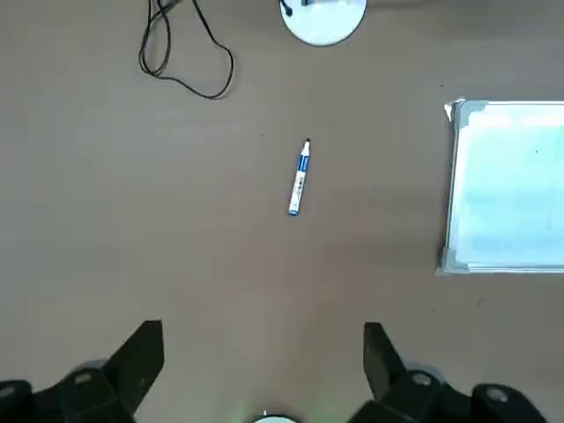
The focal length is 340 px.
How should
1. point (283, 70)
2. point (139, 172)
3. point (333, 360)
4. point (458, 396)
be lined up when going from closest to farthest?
point (458, 396)
point (283, 70)
point (139, 172)
point (333, 360)

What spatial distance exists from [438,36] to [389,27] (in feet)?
0.268

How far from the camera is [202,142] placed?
0.603 m

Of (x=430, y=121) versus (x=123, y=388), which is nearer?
(x=123, y=388)

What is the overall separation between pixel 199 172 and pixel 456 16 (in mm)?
499

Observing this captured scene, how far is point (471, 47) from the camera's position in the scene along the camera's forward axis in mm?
554

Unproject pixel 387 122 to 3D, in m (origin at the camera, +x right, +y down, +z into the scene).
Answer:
(0.177, -0.160, 0.582)

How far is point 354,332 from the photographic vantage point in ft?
2.132

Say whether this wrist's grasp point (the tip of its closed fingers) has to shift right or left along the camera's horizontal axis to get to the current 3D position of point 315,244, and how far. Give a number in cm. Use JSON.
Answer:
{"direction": "right", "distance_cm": 6.6}

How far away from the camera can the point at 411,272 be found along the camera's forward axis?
2.050 feet

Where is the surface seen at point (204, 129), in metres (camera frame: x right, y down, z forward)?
(-0.138, -0.152, 0.600)

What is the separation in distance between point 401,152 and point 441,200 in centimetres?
11.2

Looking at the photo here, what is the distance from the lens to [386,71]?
1.862ft

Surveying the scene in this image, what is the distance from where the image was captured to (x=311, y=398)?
0.678 m

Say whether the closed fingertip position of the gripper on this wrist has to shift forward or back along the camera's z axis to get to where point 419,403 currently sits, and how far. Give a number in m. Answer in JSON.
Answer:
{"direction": "back", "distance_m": 0.071}

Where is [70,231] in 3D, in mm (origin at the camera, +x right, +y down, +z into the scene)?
(-405, 28, 644)

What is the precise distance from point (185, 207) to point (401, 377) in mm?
572

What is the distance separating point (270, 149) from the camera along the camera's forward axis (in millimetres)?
600

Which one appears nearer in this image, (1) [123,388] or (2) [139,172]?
(1) [123,388]

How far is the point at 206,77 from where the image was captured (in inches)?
22.98

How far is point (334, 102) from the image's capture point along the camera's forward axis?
581 millimetres

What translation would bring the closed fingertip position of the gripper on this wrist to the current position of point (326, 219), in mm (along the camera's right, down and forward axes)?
(85, -44, 460)

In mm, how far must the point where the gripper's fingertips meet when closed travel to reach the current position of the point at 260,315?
518

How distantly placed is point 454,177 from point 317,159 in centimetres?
23.5

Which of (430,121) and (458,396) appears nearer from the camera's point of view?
(458,396)

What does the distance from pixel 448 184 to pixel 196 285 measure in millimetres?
493

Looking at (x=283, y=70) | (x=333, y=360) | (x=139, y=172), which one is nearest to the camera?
(x=283, y=70)
